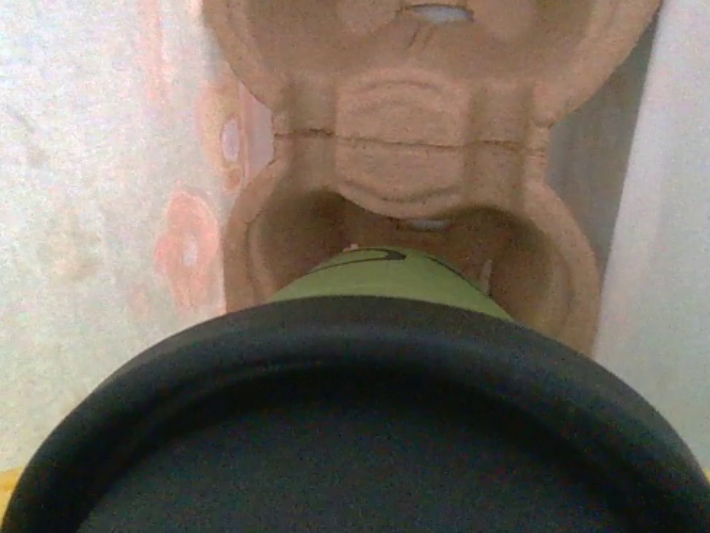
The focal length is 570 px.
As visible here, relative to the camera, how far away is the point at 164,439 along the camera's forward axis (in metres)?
0.064

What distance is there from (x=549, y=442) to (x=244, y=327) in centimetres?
3.5

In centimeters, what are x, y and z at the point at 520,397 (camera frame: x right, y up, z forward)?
(1.7, -1.4, 6.0)

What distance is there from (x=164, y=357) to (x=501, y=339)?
0.120ft

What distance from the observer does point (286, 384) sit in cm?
6.2

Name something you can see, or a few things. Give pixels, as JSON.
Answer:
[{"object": "carrier", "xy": [402, 150]}]

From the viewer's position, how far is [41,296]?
0.209 metres

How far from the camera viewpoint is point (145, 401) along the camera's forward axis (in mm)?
63

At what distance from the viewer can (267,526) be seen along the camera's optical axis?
0.049m

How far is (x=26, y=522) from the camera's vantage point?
0.225 feet

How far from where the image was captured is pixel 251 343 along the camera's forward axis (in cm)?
6.0

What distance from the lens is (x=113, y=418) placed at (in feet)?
0.207

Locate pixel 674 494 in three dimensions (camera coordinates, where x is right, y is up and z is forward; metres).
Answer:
(0.034, -0.024, 0.060)
